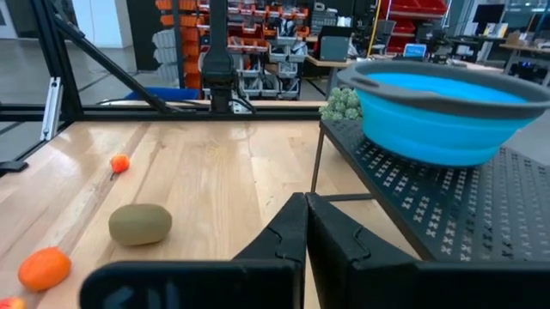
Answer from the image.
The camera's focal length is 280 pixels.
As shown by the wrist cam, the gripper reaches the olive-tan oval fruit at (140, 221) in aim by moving down.
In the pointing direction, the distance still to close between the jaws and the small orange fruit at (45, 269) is 12.3 centimetres.
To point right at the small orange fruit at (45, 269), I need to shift 24.6 centimetres to the left and 14.9 centimetres down.
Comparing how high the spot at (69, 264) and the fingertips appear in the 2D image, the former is lower.
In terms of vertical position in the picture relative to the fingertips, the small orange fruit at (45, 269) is further down.
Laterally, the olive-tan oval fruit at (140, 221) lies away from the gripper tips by 17.4 centimetres to the left.
